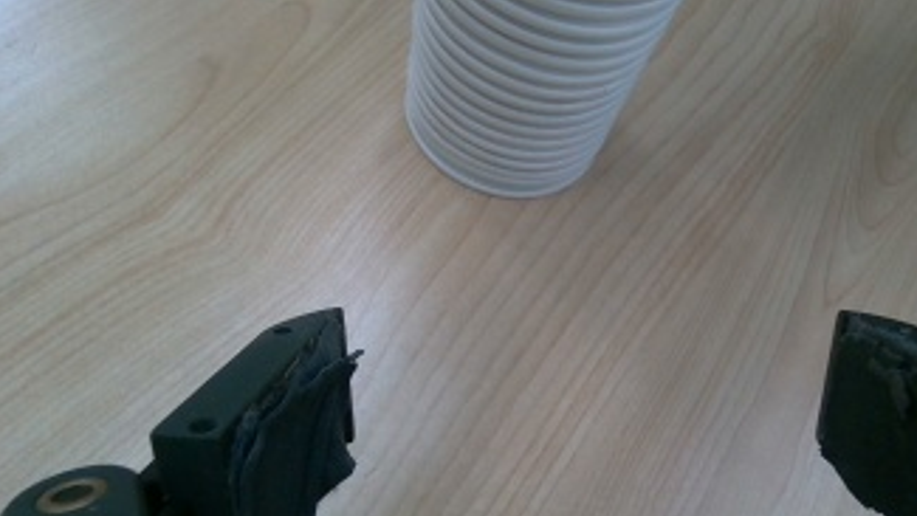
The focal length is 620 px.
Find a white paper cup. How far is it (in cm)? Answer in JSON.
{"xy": [526, 63], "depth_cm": 15.9}
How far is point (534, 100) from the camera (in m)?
0.170
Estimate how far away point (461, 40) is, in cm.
16.2
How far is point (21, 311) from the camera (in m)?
0.160
